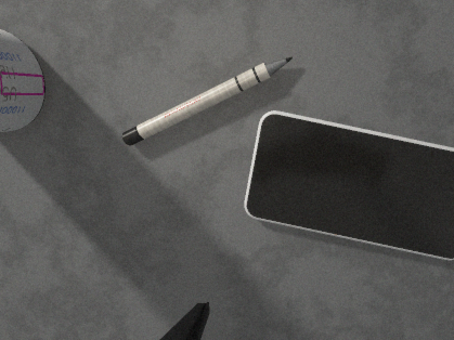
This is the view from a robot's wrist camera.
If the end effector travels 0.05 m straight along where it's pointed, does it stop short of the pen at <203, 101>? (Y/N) Y
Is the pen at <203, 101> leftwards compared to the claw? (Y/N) Y
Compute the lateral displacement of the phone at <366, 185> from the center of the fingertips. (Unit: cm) That's 4 cm right.
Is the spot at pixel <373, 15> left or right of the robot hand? Right, that's it.
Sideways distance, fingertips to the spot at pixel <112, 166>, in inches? 6 in left, roughly.
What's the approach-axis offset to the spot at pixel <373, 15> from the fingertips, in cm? Close to 11 cm.
